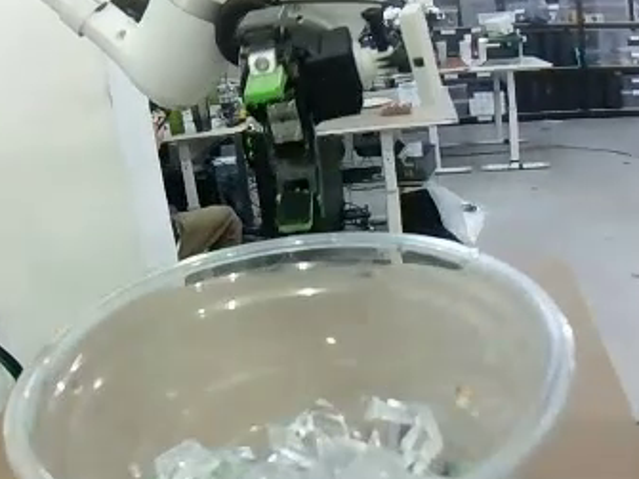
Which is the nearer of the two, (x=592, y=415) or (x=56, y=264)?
(x=592, y=415)

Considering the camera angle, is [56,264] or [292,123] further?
[56,264]

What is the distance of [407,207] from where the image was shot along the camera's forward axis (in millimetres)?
3327

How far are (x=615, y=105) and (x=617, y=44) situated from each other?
21.19 inches

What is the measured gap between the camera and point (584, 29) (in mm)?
5558

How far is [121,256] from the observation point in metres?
1.886

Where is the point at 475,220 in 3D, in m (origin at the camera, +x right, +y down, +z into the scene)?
(0.699, -0.090, 3.053)

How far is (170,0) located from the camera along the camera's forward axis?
1.994 feet

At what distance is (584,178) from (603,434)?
4171mm

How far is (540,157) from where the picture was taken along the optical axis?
497.7 cm

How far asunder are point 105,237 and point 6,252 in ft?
1.061

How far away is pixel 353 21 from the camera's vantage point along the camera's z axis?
54.6cm

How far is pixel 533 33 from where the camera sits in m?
5.637

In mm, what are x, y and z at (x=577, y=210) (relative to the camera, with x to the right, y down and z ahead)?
(1457, -175, 3757)

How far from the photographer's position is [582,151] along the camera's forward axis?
4.966m

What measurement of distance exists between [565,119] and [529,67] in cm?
141.5

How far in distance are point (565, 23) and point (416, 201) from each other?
3294 millimetres

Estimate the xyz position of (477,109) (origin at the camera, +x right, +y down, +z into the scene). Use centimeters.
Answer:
(128.0, -104.6, 544.9)

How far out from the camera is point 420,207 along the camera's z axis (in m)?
3.249

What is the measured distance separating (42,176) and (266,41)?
5.083 ft
